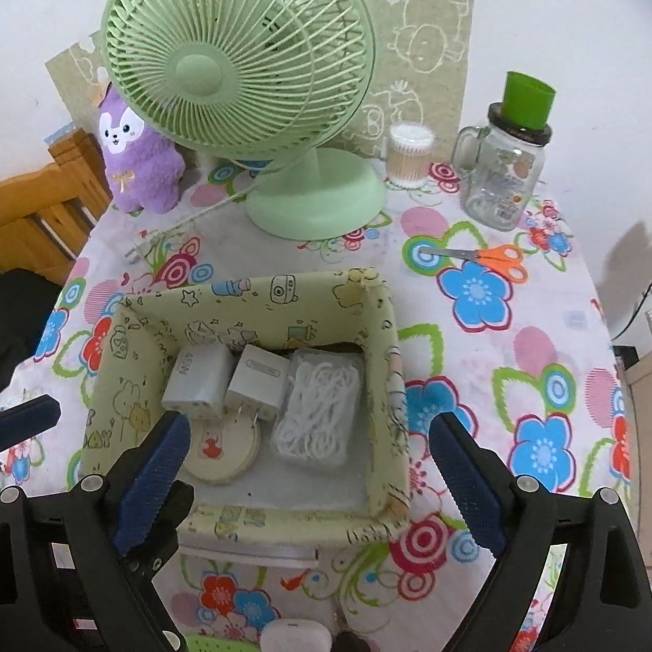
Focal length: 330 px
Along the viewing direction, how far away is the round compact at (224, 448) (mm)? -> Close to 232 millimetres.
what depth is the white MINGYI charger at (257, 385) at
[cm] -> 23.0 centimetres, roughly.
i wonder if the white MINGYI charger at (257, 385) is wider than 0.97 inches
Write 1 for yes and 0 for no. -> 1
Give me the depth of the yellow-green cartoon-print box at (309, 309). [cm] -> The depth is 21.9 centimetres.
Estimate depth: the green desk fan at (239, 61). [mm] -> Around 146 millimetres.
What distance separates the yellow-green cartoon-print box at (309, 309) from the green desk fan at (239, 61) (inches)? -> About 6.8 inches, straight-line.
